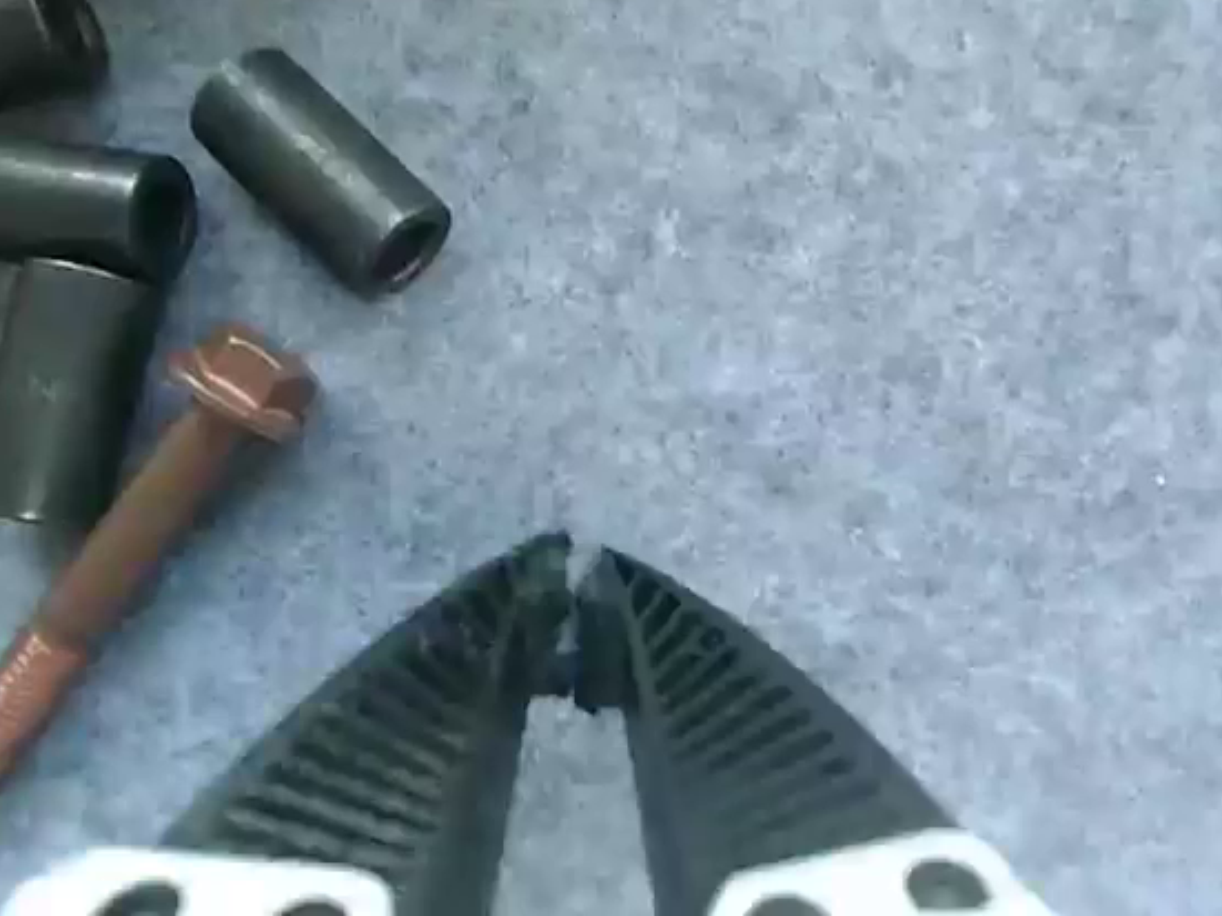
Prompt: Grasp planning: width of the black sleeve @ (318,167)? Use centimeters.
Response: 1.7 centimeters.

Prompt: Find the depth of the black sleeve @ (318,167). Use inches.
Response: 5.3 inches.

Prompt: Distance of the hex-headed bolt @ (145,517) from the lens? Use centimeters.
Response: 12.6 centimeters.

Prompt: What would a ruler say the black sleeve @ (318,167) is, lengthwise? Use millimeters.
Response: 38 millimeters.

